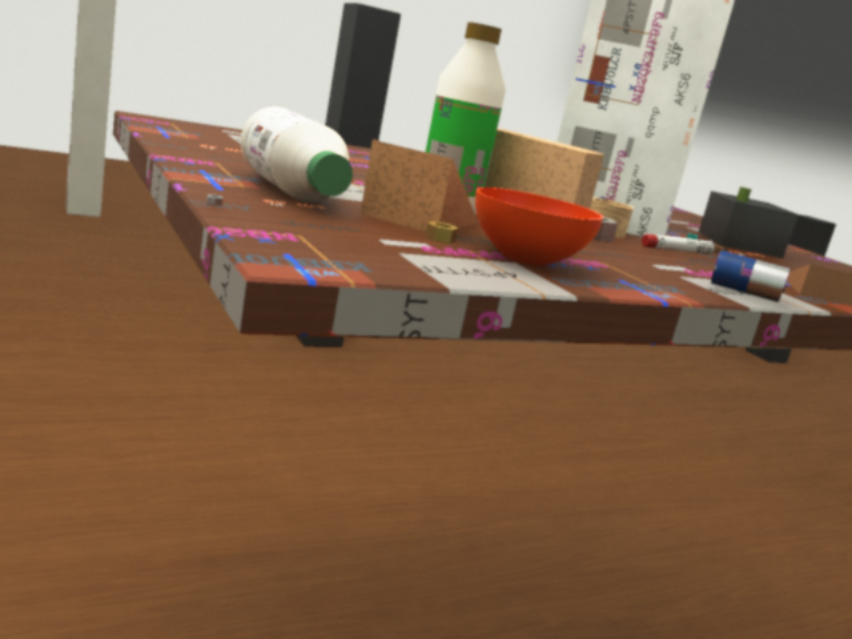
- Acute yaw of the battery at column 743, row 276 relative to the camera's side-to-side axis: 28 deg
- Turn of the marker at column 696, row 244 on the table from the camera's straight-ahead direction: 61 deg
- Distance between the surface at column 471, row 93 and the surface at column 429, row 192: 14cm
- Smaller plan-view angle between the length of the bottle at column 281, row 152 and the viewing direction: 31 deg
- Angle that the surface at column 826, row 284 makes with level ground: 90 deg
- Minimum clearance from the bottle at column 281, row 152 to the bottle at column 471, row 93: 10cm
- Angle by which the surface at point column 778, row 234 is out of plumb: 0 deg
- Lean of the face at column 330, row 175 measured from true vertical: 0 deg
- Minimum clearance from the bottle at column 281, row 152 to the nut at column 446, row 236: 6cm
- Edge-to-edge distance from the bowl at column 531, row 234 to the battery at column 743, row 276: 11cm
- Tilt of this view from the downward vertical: 73 deg
